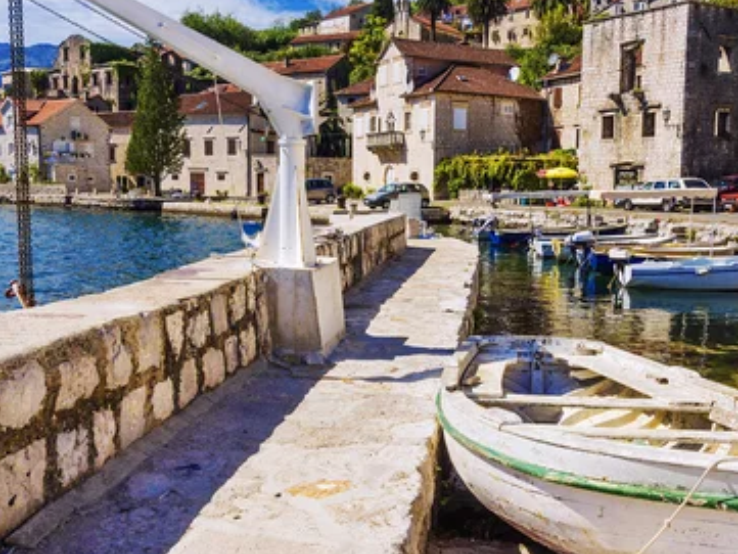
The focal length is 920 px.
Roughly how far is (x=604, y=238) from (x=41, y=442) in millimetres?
30671

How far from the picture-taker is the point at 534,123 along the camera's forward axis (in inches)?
2448

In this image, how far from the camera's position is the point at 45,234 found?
54.1 metres

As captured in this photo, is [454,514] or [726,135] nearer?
[454,514]

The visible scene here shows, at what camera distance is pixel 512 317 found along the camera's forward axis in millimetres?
22337

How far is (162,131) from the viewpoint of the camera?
7471cm

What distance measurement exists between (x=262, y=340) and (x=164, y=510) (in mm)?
3407

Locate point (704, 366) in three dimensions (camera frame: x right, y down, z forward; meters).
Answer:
(6.21, 1.67, 16.91)

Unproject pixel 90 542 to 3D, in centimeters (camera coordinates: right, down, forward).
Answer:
(-121, 116, 397)

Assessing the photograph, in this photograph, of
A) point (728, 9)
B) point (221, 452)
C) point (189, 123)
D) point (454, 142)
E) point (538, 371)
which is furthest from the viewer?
point (189, 123)

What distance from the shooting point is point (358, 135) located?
68151 mm

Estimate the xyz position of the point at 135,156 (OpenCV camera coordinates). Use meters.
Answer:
(-18.70, -9.64, 74.89)

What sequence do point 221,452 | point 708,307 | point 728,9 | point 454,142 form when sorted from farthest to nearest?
1. point 454,142
2. point 728,9
3. point 708,307
4. point 221,452

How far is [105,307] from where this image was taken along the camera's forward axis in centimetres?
553

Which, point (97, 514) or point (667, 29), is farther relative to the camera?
point (667, 29)

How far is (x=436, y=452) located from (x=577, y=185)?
48.6m

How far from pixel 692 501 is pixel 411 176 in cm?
5790

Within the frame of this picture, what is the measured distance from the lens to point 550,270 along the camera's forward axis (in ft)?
107

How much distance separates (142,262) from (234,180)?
36.4 metres

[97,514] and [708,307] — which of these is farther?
[708,307]

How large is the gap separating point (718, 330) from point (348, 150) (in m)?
57.5

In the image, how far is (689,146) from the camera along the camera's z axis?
47.2 meters

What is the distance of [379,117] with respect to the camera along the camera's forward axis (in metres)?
65.3
